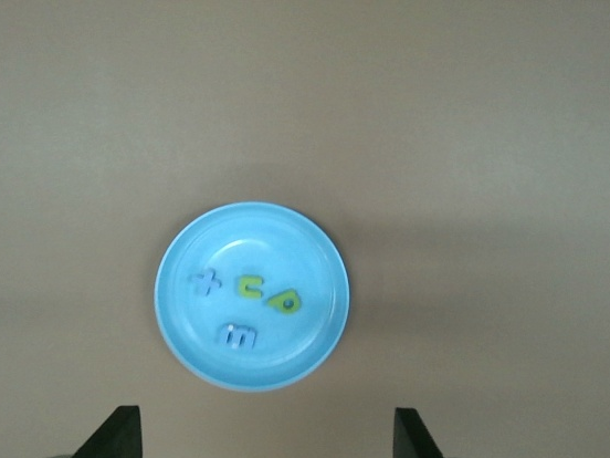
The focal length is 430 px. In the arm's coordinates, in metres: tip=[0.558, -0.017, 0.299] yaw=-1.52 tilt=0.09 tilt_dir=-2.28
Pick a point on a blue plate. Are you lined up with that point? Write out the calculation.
Blue plate: at (252, 287)
Where the gripper would land: (266, 286)
Error right in the picture: about -0.015 m
Error up in the picture: about 0.000 m
Picture right, in the arm's axes = (cos(yaw), sin(yaw)) = (cos(-1.52), sin(-1.52)) = (0.051, -0.999)
Picture up, in the arm's axes = (-sin(yaw), cos(yaw)) = (0.999, 0.051)
Move = error right * picture right + error up * picture up = -0.015 * (0.051, -0.999) + 0.000 * (0.999, 0.051) = (-0.001, 0.015) m
Target = tip + move = (0.558, -0.017) + (-0.001, 0.015) = (0.557, -0.002) m
Length of the move = sqrt((-0.001)^2 + 0.015^2) = 0.015 m
Lined up (within 0.02 m)? 0.015 < 0.02, so yes
